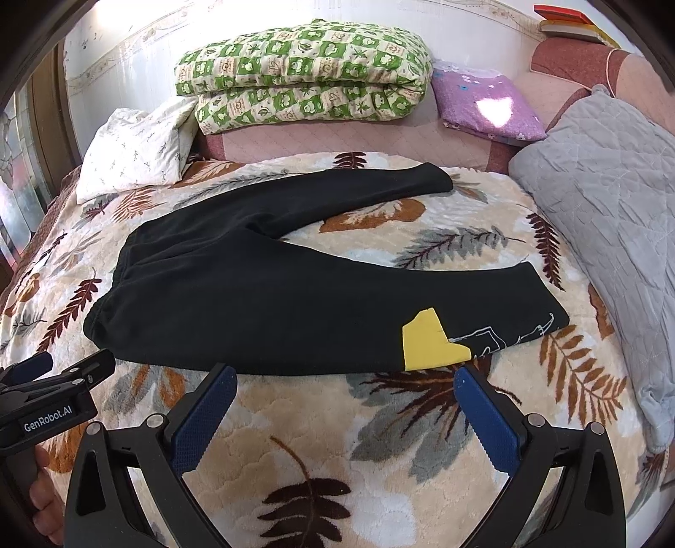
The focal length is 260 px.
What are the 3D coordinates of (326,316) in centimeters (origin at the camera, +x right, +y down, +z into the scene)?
(-1.5, 2.4, 22.8)

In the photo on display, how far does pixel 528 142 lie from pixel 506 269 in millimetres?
402

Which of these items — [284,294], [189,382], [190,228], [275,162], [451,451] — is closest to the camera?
[451,451]

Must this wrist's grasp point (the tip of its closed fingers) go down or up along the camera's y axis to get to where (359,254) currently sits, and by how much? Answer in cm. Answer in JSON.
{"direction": "up", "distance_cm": 7.7}

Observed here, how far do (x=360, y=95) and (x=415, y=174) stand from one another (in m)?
0.19

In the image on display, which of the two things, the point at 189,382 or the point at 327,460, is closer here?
the point at 327,460

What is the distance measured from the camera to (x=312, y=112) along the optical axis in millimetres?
403

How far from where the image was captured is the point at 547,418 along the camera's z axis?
14.9 cm

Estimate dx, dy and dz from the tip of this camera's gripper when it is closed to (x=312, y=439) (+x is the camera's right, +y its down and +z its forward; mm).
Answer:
(-23, 68, 31)

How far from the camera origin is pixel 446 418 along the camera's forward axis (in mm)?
166

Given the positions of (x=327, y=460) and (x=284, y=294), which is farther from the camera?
(x=284, y=294)

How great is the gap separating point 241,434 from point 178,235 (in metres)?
0.28

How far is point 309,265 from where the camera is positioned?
26.7cm

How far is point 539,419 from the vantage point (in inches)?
2.40

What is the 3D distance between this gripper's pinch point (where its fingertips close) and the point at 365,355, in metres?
0.08

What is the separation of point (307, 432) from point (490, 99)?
69.5cm

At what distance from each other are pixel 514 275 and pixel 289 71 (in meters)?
0.46

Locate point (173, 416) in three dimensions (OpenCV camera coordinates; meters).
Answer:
(-0.059, 0.043, 0.067)

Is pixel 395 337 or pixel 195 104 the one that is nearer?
pixel 395 337

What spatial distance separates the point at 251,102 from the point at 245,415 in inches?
20.41

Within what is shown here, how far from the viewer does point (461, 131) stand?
449 millimetres

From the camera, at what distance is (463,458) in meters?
0.14

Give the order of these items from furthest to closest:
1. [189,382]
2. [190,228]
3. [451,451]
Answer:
[190,228] > [189,382] > [451,451]

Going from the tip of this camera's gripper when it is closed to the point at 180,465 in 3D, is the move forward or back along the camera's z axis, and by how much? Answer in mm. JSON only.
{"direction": "back", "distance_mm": 73}

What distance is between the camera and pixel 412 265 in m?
0.28

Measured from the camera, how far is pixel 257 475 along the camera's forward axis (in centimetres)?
13.7

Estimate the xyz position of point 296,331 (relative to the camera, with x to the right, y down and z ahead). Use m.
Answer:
(-0.041, 0.035, 0.217)
